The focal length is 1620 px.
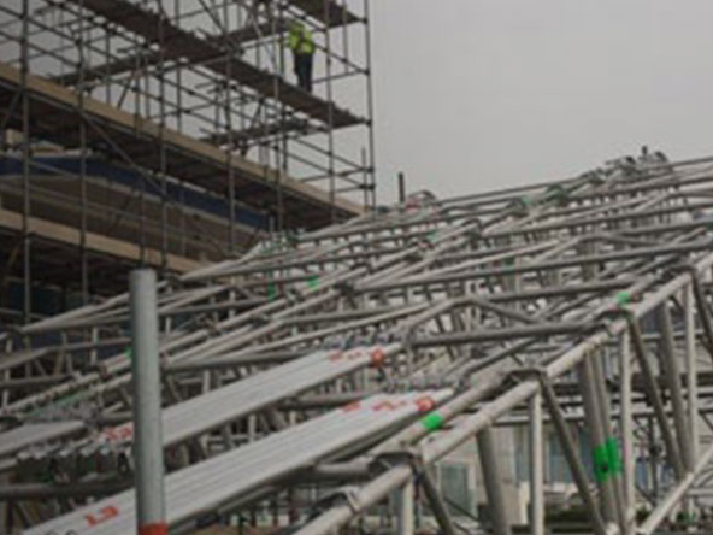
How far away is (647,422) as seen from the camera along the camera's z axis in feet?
64.3

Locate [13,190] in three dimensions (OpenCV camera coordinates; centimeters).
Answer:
(-523, -117, 2436)

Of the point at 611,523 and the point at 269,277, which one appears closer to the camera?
the point at 611,523

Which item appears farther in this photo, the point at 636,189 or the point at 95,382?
the point at 636,189

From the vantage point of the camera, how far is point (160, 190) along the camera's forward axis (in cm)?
2334

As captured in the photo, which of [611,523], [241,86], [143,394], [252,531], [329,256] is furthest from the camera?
[241,86]

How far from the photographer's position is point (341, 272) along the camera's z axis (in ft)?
48.1

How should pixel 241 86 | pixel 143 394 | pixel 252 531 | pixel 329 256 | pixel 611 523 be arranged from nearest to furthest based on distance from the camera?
pixel 143 394
pixel 611 523
pixel 329 256
pixel 252 531
pixel 241 86

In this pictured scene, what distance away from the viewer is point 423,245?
1516cm

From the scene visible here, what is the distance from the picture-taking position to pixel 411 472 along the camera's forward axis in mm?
7953

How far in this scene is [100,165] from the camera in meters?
25.9

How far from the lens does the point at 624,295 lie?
10898 mm

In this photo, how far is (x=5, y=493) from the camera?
8614mm

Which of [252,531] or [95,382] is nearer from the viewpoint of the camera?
[95,382]

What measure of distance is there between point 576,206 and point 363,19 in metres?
13.7

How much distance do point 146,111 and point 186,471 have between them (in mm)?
16974

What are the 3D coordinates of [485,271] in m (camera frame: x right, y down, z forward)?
(1.00, 0.03, 12.78)

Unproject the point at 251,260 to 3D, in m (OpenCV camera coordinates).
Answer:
(-1.04, -0.06, 16.00)

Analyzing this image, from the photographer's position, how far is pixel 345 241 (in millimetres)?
16559

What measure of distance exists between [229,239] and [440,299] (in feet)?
41.9

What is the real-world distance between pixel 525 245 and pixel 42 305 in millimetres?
11027

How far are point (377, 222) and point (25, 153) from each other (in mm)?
4799

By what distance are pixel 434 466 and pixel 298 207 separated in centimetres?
1868
